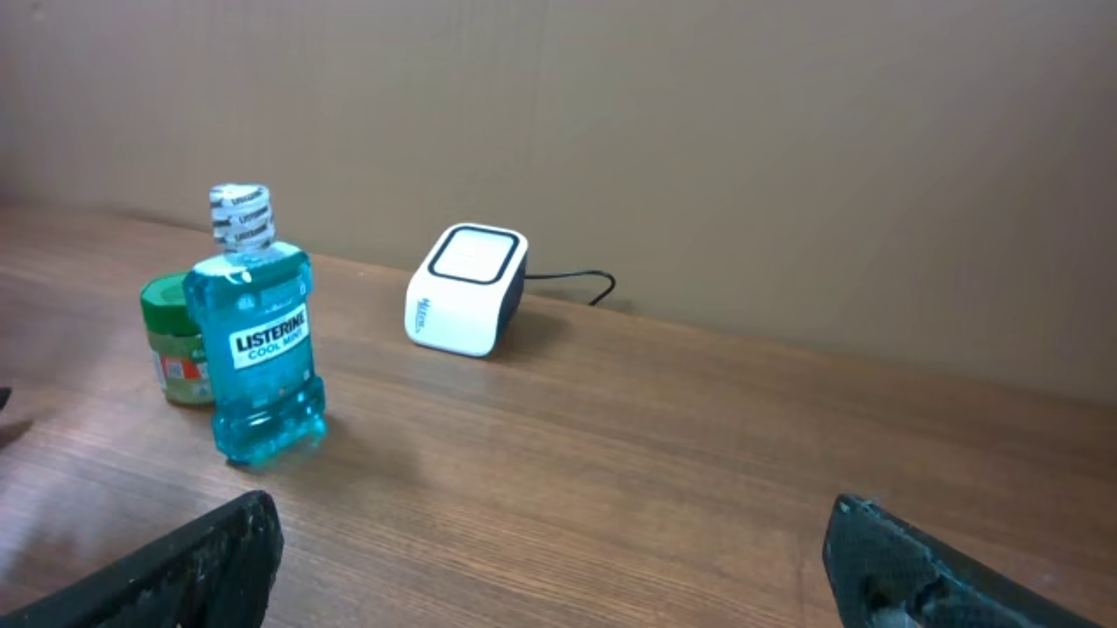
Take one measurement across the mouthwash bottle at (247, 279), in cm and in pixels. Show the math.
True size ≈ 17.2 cm
Edge pixels: (232, 183), (276, 451)
Size in pixels = √((276 − 232)² + (451 − 183)²) = 272 px
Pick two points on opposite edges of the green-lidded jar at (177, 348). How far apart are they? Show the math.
True size ≈ 9.5 cm
Edge pixels: (159, 277), (191, 404)
Size in pixels = √((191 − 159)² + (404 − 277)²) = 131 px
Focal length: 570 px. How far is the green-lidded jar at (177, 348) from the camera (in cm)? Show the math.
Distance from the camera = focal length × true size / size in pixels = 570 × 9.5 / 131 = 41.3 cm
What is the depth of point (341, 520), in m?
0.33
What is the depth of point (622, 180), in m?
0.61
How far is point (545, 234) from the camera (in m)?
0.66
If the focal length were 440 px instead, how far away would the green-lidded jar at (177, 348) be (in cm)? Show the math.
Distance from the camera = focal length × true size / size in pixels = 440 × 9.5 / 131 = 31.9 cm
